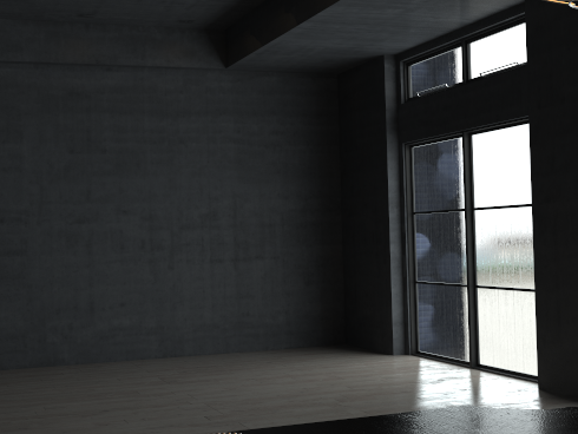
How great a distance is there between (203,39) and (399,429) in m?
11.2

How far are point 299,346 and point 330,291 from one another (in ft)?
2.87

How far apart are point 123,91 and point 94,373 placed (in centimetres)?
369

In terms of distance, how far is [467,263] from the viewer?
11.6 m

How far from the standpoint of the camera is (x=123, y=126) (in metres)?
13.8

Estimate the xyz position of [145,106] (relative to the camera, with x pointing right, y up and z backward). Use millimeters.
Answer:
(-1870, 1449, -13909)

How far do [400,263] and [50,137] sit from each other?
4.72m

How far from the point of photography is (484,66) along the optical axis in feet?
37.2

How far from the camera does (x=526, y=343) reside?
1063cm

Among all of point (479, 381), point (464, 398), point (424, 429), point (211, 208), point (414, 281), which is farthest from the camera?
point (211, 208)

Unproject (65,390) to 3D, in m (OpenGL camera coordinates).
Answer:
(-2.32, -1.82, -11.18)

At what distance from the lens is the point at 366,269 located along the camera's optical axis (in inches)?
548

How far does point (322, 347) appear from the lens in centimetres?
1447

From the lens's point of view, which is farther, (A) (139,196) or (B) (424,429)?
(A) (139,196)

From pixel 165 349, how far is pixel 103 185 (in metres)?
2.29

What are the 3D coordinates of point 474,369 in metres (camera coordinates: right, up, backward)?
(2.06, -1.70, -11.51)

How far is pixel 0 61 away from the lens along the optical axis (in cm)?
1327

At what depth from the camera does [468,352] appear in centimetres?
1183

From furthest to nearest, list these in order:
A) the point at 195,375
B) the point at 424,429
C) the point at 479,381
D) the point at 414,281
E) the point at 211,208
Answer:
the point at 211,208 → the point at 414,281 → the point at 195,375 → the point at 479,381 → the point at 424,429

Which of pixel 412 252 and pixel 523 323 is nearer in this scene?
pixel 523 323

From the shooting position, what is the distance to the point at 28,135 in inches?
529

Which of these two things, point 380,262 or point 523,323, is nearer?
point 523,323

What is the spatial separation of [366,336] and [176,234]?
2868 mm
